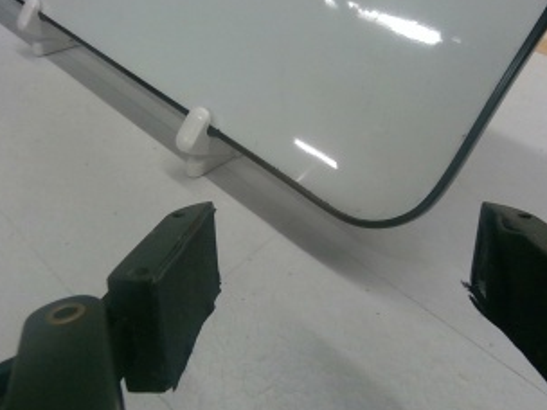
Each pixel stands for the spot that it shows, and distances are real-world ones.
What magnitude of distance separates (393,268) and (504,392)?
0.209ft

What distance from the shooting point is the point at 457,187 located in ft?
0.691

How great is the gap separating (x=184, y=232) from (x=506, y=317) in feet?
0.243

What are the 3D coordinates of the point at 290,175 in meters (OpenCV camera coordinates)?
(0.008, -0.013, 0.171)

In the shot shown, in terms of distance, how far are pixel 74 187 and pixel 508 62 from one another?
19.8 cm

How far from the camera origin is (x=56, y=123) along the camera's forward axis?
0.237 m

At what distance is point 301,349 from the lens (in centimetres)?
14.9

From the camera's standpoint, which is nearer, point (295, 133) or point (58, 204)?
point (295, 133)

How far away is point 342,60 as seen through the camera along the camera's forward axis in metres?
0.160

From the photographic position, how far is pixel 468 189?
21.0 centimetres

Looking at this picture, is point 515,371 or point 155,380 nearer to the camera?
point 155,380

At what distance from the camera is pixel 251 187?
206 mm

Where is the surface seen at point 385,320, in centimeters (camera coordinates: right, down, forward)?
(4.6, 4.8, 15.7)

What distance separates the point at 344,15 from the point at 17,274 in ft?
0.562

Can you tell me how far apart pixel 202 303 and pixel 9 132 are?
19.8cm

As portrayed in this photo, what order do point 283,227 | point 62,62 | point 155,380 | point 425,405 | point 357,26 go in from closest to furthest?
point 155,380 < point 425,405 < point 357,26 < point 283,227 < point 62,62

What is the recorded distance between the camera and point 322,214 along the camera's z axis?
0.195 m

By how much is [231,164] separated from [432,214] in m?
0.111

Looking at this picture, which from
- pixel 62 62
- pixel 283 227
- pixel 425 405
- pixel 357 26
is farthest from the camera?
pixel 62 62

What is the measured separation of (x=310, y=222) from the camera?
19.2cm

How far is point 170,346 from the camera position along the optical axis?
7.4 centimetres

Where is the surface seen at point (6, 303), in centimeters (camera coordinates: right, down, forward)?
(-10.3, 3.8, 16.0)

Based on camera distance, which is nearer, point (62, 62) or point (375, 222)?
point (375, 222)
